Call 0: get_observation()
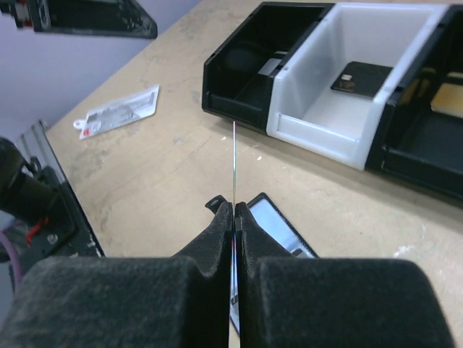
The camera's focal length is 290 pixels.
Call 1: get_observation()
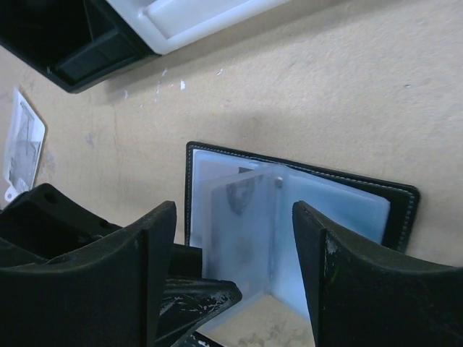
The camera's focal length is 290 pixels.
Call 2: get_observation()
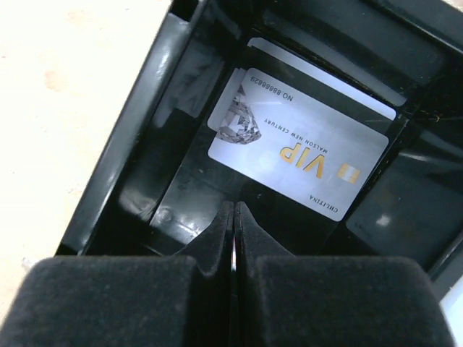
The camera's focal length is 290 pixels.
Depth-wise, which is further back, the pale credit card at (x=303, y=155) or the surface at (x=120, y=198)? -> Comparing how far the pale credit card at (x=303, y=155) and the surface at (x=120, y=198) are from the camera, the farther is the pale credit card at (x=303, y=155).
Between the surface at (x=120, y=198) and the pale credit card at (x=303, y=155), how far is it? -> The estimated distance from the surface at (x=120, y=198) to the pale credit card at (x=303, y=155) is 3.9 inches.
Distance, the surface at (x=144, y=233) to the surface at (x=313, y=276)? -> The 3D distance between the surface at (x=144, y=233) and the surface at (x=313, y=276) comes to 6.1 inches.
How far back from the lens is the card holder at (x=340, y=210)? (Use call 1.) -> Along the camera's viewing axis, the card holder at (x=340, y=210) is 6.6 inches out.
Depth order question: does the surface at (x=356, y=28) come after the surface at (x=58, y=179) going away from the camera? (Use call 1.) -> nope
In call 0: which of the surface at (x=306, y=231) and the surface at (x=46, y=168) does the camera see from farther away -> Out of the surface at (x=306, y=231) and the surface at (x=46, y=168), the one further from the camera is the surface at (x=46, y=168).
